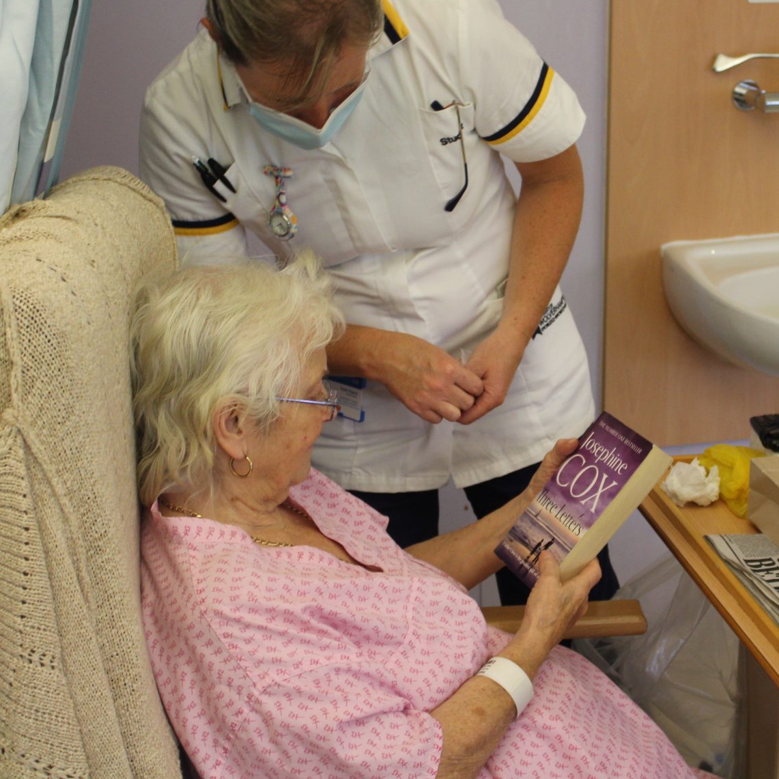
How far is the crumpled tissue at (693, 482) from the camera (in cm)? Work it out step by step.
Endpoints: (661, 483), (720, 483)
Real span ≈ 8.0 cm
Span in the image = 720 − 661 = 59 px
Focal length ≈ 1170 px
Distance from the camera = focal length × real span ÷ span in the image = 1170 × 8.0 ÷ 59 = 158.6 cm
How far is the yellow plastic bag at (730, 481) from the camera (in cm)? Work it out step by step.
Endpoints: (755, 448), (735, 515)
Real span ≈ 9.4 cm
Span in the image = √((755 − 735)² + (515 − 448)²) = 70 px
Distance from the camera = focal length × real span ÷ span in the image = 1170 × 9.4 ÷ 70 = 157.1 cm
